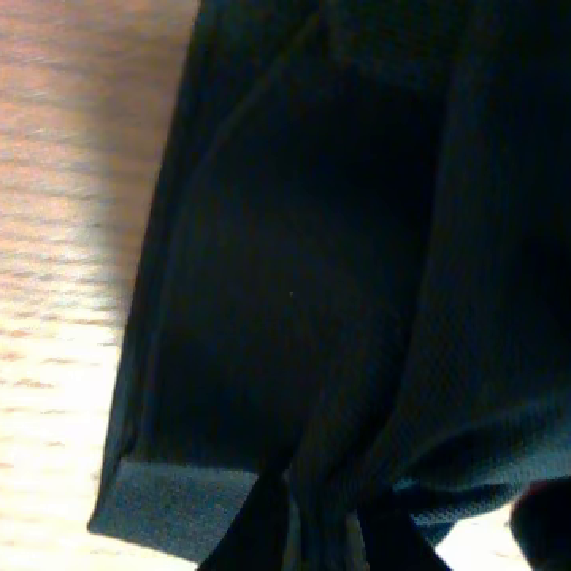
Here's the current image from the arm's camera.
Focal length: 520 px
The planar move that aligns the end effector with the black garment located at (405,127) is 1 cm right and 6 cm up.
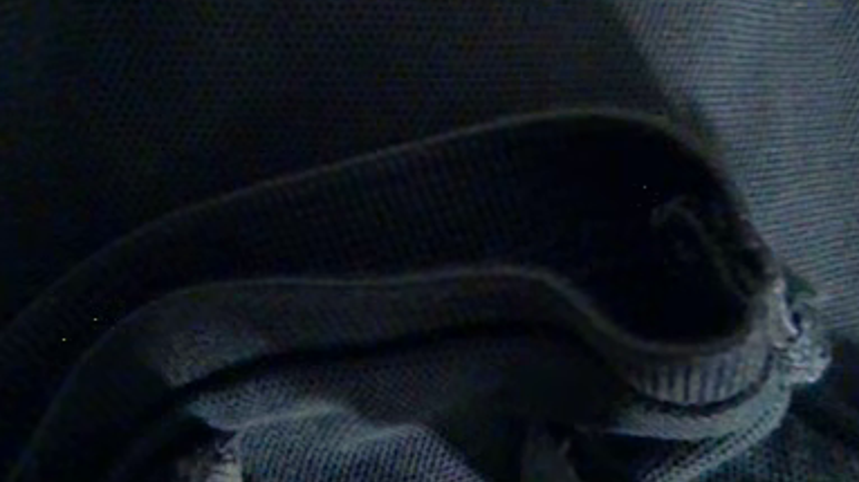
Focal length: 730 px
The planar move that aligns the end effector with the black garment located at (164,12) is 2 cm left and 6 cm up.
